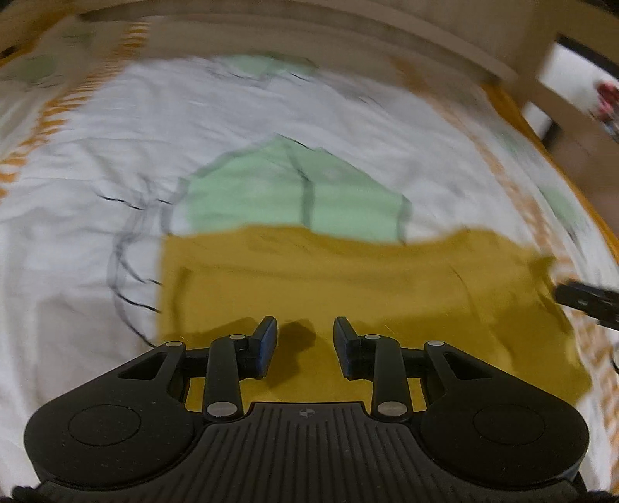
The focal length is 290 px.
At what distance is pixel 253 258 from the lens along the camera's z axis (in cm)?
22.3

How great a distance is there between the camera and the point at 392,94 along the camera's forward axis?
1.854 ft

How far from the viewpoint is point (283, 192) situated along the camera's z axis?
0.267 meters

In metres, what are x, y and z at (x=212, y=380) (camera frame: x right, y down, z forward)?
(-0.026, 0.034, 0.073)

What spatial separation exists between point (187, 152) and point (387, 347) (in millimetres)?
309

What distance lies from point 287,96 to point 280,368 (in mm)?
447

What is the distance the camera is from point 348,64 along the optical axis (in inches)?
25.70

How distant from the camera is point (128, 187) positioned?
0.251 m

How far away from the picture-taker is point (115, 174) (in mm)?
257

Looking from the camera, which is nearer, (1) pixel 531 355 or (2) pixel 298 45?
(1) pixel 531 355

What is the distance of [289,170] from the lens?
31.3 cm

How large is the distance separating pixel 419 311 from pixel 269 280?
4.75 inches

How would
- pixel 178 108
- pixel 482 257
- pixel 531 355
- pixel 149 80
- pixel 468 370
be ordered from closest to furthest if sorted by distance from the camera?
1. pixel 468 370
2. pixel 531 355
3. pixel 482 257
4. pixel 178 108
5. pixel 149 80

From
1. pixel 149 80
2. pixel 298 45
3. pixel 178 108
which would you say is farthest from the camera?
pixel 298 45

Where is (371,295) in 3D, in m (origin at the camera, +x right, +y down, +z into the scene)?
(0.051, 0.027, 0.218)

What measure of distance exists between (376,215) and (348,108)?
26.5 centimetres

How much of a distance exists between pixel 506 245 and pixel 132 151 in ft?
1.572

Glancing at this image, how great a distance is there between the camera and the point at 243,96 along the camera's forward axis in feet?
1.392

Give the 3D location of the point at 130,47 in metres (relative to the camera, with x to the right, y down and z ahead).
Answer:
(-0.484, -0.588, 0.520)

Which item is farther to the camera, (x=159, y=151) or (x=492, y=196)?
(x=492, y=196)

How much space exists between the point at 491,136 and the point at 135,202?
76.0 cm

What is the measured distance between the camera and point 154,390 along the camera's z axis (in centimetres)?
6.1

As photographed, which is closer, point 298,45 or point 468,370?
point 468,370
